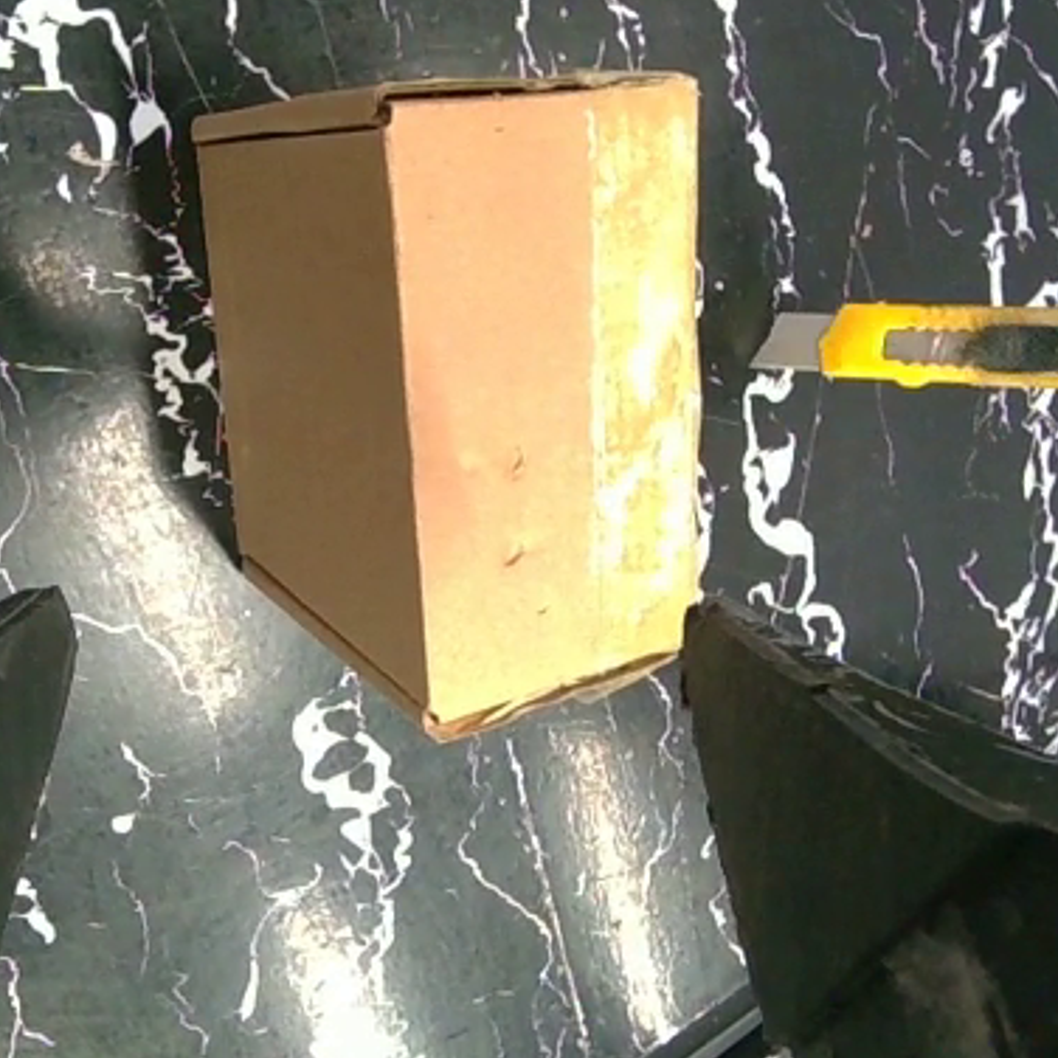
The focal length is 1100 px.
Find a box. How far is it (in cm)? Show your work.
Pixel: (451, 263)
Edge pixels: (444, 81), (468, 731)
Apparent span = sqrt((468 - 444)**2 + (731 - 81)**2) = 650 px
Actual span ~ 11.3 cm
Depth = focal length * actual span / apparent span = 1100 * 11.3 / 650 = 19.1 cm
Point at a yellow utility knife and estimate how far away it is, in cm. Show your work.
Pixel: (876, 341)
Edge pixels: (965, 385), (967, 309)
Apparent span = sqrt((967 - 965)**2 + (385 - 309)**2) = 76 px
Actual span ~ 2.2 cm
Depth = focal length * actual span / apparent span = 1100 * 2.2 / 76 = 31.8 cm
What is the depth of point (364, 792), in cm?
32.0
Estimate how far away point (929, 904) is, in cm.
8.2
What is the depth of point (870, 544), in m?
0.395
